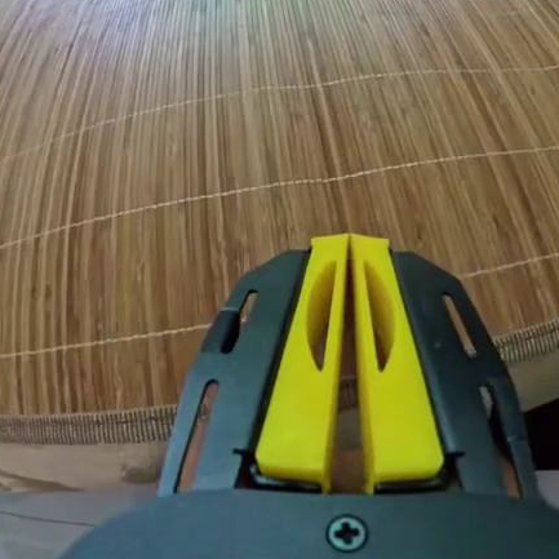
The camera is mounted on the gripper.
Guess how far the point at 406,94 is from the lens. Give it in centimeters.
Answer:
21.9 cm
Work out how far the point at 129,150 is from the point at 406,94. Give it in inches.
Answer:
7.6 in
